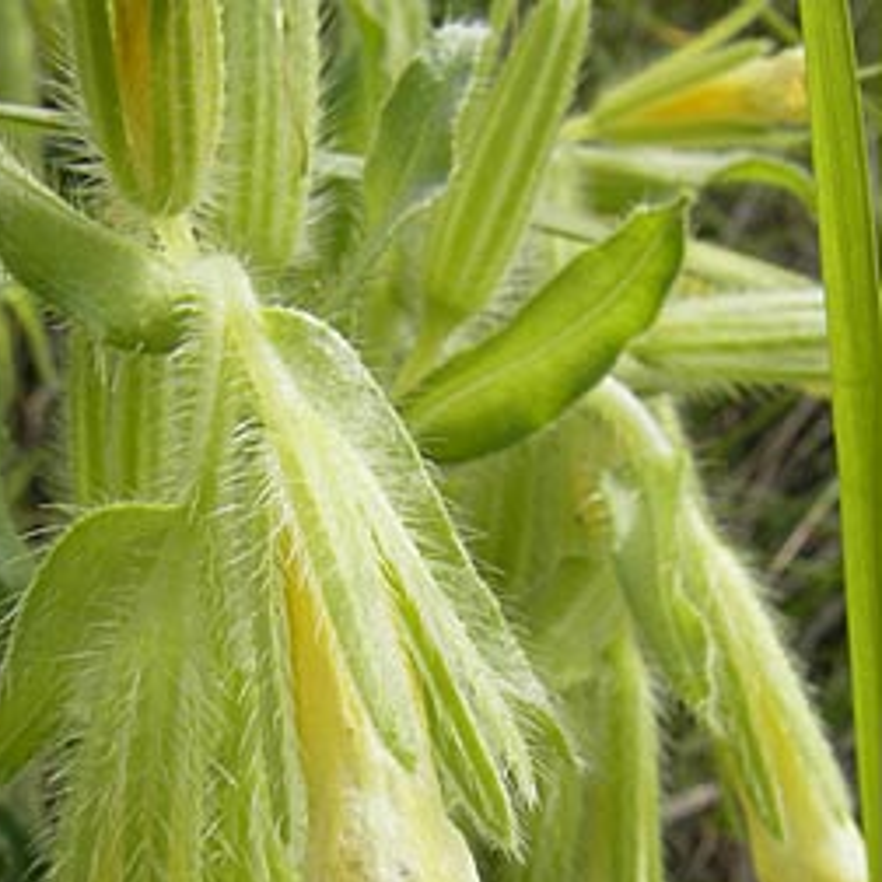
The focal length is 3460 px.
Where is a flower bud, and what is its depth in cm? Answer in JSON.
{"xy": [705, 99], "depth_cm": 19.8}
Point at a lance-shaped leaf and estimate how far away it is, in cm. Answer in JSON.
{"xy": [432, 589], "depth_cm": 13.9}
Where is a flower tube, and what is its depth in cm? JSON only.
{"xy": [376, 838], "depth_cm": 13.3}
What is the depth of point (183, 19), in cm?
14.4
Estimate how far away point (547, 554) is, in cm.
17.7
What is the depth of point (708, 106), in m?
0.198
